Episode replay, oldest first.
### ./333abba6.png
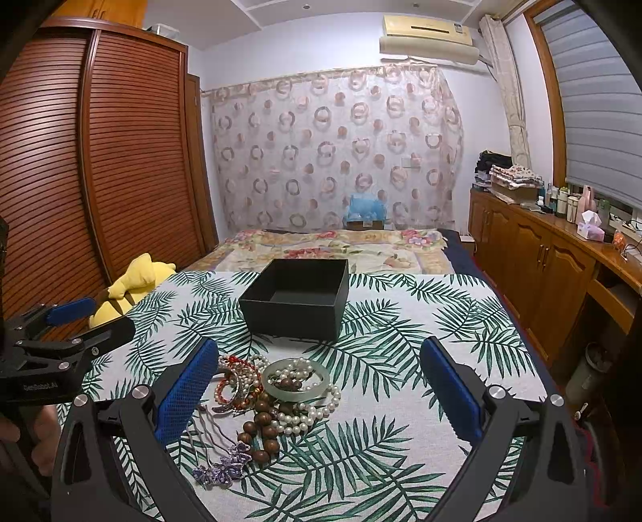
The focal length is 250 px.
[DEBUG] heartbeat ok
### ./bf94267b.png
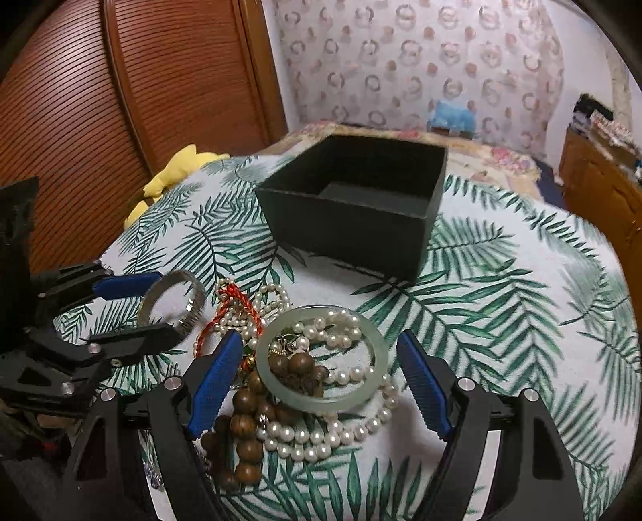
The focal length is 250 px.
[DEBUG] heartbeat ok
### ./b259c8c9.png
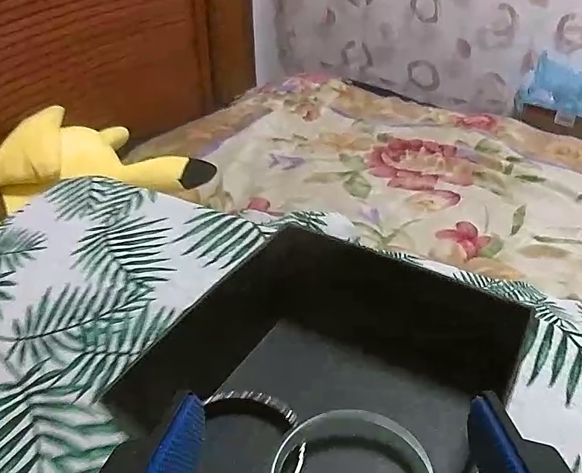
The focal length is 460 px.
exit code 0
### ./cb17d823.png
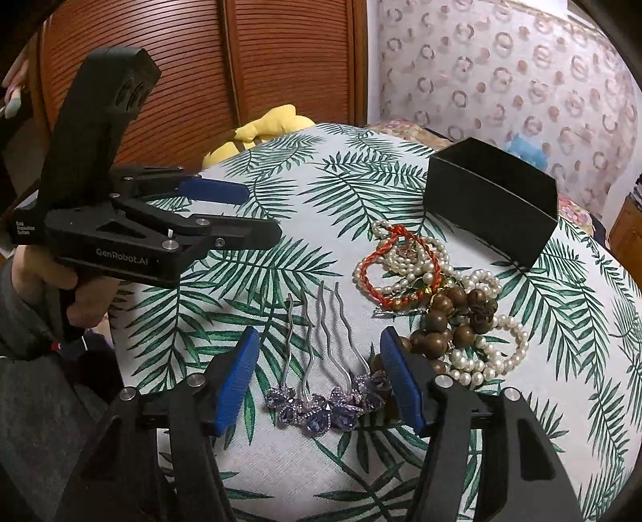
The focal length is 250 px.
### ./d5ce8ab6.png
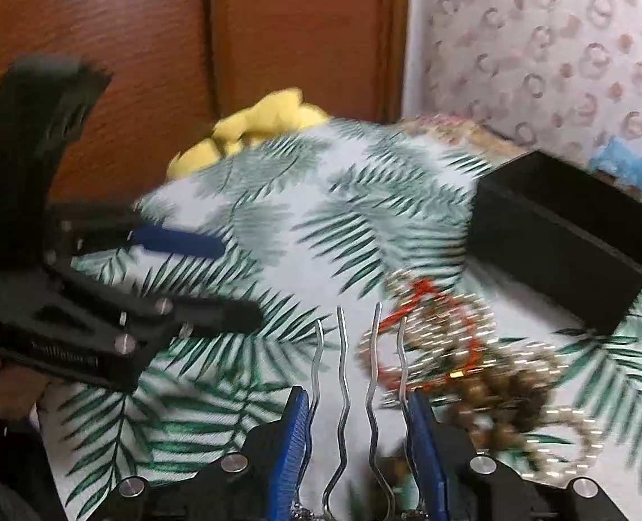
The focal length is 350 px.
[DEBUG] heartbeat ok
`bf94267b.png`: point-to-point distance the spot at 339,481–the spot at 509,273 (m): 0.19
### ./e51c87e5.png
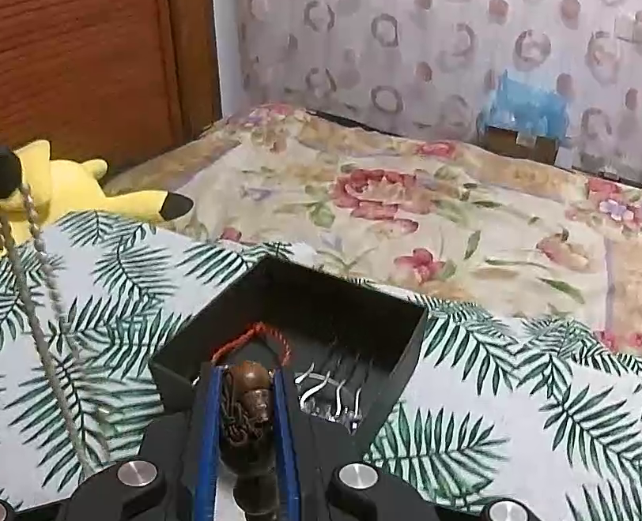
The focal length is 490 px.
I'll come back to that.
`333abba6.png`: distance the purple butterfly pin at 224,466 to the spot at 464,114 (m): 2.49
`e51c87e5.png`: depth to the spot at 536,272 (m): 0.93
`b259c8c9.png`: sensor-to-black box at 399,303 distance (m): 0.21
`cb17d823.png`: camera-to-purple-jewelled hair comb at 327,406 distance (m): 0.11
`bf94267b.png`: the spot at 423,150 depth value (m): 0.20
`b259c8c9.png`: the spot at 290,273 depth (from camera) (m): 0.24
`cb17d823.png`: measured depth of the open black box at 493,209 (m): 0.17
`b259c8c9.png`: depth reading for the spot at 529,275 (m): 0.69
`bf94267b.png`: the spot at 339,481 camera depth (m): 0.09
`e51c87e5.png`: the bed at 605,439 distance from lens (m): 0.28
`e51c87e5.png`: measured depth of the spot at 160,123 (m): 1.38
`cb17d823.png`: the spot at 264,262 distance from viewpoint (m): 0.19
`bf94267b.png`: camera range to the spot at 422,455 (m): 0.09
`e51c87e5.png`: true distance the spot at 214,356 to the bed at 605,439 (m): 0.28
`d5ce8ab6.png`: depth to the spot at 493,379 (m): 0.14
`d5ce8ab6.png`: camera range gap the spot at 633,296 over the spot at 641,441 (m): 0.03
